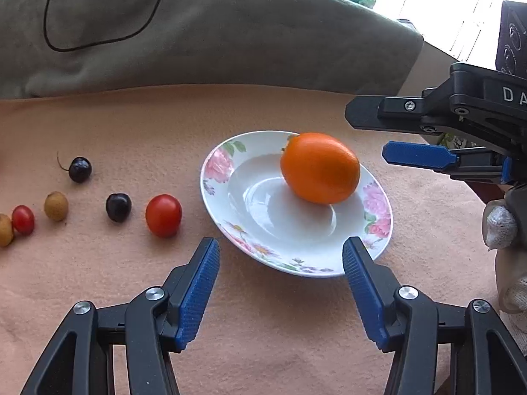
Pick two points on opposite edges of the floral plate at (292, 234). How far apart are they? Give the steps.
Real size ≈ 17.0 cm
Opposite edges: (203, 162), (384, 248)
Apparent size = √((384 − 203)² + (248 − 162)²) = 200 px
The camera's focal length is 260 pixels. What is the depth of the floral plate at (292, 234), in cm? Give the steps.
Distance = focal length × real size ÷ apparent size = 260 × 17.0 ÷ 200 = 22.1 cm
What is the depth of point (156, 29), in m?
0.27
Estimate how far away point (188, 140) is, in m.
0.29
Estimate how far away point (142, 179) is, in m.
0.23
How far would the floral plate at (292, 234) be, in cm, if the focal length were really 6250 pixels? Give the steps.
Distance = focal length × real size ÷ apparent size = 6250 × 17.0 ÷ 200 = 531.2 cm
